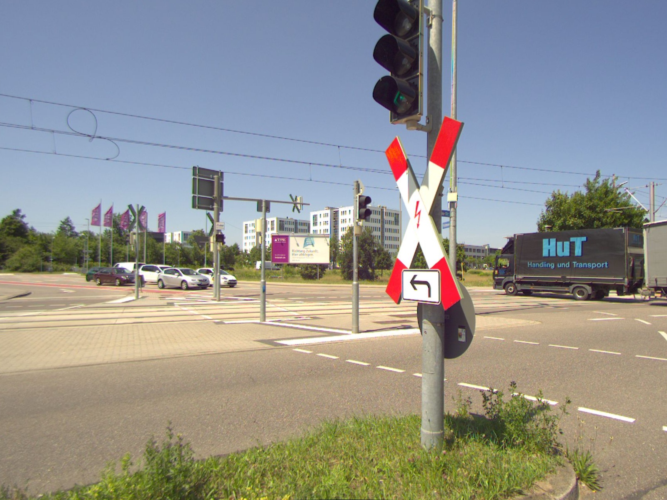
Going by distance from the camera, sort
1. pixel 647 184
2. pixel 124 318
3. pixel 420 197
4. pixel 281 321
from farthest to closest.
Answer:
1. pixel 647 184
2. pixel 124 318
3. pixel 281 321
4. pixel 420 197

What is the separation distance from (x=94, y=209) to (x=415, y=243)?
253 ft

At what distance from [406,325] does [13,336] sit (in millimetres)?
8864

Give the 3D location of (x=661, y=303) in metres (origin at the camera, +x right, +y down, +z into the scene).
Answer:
(14.10, 2.20, 17.08)

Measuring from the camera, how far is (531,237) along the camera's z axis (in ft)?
79.4

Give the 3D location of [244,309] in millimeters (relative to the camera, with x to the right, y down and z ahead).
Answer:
(-3261, 2102, 15260)

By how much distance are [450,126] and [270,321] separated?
9.33 metres

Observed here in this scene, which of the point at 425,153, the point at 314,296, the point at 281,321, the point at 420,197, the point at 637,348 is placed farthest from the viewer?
the point at 314,296

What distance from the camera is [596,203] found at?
3748 cm

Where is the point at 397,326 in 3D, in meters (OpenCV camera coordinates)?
(1.57, 1.79, 9.87)

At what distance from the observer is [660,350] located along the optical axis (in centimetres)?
707

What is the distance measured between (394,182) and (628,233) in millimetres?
21875

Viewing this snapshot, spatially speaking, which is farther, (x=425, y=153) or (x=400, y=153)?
(x=400, y=153)

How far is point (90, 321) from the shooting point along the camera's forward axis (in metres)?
12.1

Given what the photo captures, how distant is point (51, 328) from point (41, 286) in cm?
2486

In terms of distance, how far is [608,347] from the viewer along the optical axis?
7.15m

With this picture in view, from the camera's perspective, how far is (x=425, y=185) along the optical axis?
2909mm

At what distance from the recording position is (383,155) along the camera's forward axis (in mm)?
3044

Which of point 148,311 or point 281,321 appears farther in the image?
point 148,311

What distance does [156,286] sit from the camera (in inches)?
1164

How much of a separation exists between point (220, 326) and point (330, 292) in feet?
43.5

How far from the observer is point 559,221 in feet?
123

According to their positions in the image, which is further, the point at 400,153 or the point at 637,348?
the point at 637,348
